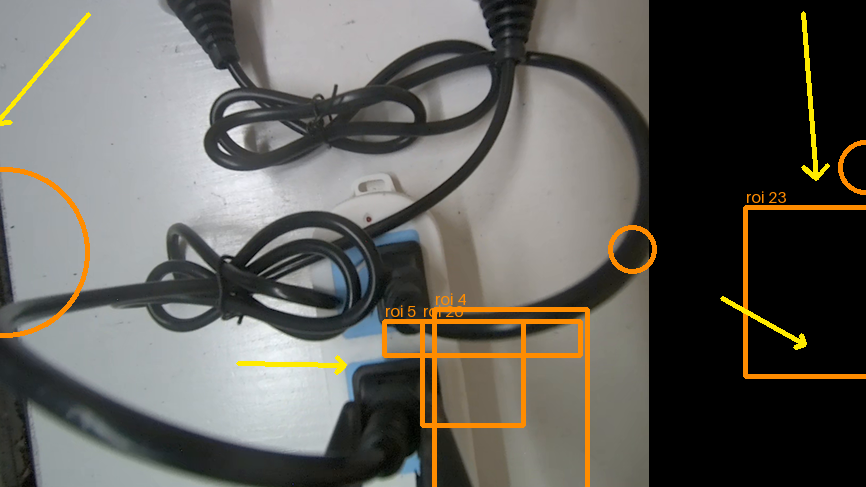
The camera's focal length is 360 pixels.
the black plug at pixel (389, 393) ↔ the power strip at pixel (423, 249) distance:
47 millimeters.
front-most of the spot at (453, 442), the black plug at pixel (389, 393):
The spot at (453, 442).
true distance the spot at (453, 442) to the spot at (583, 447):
119 millimeters.
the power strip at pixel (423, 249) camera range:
124 millimeters.
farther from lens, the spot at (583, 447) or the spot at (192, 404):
The spot at (192, 404).
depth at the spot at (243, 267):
137 millimeters.
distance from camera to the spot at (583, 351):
139 millimeters.
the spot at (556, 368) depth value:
142 millimeters.
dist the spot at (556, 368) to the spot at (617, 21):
137 millimeters.
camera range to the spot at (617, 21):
125 millimeters.
